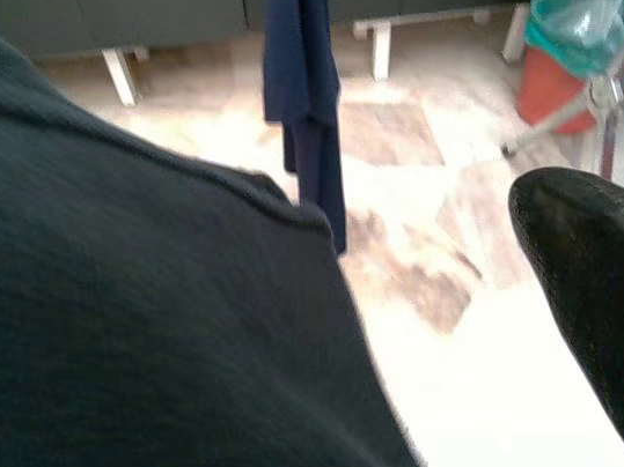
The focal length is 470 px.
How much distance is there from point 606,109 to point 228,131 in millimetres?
765

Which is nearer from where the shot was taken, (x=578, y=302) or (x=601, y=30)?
(x=578, y=302)

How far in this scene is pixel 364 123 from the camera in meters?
1.12

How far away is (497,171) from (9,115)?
3.434 ft

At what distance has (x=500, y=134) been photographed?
1081 millimetres

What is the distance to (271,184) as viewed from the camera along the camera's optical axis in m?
0.14

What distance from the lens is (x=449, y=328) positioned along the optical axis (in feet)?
2.64

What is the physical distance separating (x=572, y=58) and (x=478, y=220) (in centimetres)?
36.4

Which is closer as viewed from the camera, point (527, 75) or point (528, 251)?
point (528, 251)

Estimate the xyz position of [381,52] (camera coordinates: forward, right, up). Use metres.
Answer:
(1.206, 0.181, 0.472)

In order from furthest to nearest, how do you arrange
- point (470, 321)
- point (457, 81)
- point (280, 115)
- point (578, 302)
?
point (457, 81)
point (470, 321)
point (280, 115)
point (578, 302)

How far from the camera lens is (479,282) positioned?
854 millimetres

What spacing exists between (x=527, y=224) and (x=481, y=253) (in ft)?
2.78

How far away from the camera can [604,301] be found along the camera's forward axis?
2.89 inches

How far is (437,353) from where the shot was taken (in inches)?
30.68

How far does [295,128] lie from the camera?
1.867 feet

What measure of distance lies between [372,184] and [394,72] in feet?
1.37

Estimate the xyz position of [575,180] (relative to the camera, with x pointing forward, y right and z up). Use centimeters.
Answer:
(8.3, 4.6, 0.9)

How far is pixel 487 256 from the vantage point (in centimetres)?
88.7

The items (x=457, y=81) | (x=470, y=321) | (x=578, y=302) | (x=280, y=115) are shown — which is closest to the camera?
(x=578, y=302)

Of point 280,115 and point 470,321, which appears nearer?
point 280,115

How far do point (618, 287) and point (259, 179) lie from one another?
0.09 m

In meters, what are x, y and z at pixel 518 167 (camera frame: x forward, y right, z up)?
(1.017, 0.442, 0.144)
